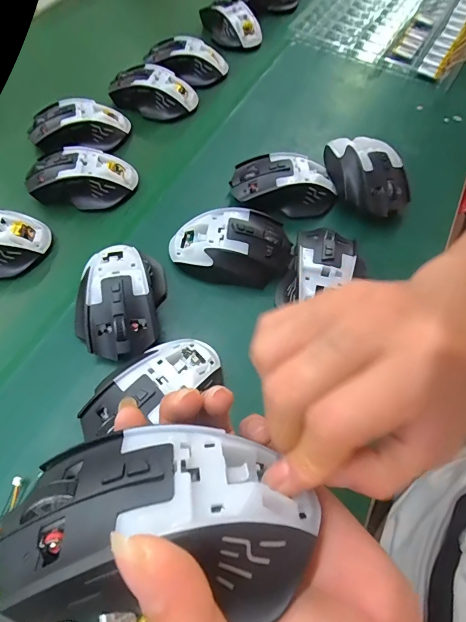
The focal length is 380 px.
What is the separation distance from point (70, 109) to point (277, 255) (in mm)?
313

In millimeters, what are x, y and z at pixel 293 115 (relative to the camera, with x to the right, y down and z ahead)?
(78, -253, 493)

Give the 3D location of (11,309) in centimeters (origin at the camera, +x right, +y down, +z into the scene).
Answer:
(-20.8, -0.1, 35.8)

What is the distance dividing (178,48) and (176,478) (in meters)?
0.59

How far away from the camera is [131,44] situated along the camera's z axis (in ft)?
4.76

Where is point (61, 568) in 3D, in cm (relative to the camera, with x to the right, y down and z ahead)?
(-5.1, 7.7, 11.3)

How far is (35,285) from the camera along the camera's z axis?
0.37 metres

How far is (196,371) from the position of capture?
291 mm

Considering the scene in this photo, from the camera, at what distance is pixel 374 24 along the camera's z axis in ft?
2.06

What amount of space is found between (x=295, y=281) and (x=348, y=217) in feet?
0.40

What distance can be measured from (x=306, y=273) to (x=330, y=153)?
172 mm

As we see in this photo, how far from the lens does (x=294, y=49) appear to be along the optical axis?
59.4 cm

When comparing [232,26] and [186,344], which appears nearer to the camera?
[186,344]

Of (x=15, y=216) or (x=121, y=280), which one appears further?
(x=15, y=216)

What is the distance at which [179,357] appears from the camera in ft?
0.99

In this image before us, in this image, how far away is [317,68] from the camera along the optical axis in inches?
22.39

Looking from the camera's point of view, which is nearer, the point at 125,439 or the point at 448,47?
the point at 125,439

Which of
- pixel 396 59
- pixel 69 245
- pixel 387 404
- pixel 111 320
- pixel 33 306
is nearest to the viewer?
pixel 387 404

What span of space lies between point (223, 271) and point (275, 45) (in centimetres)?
46.5

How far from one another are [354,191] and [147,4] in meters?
1.32

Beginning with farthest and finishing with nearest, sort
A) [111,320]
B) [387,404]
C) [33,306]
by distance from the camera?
1. [33,306]
2. [111,320]
3. [387,404]

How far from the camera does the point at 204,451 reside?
0.490 ft

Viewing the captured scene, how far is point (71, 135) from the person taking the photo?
454mm
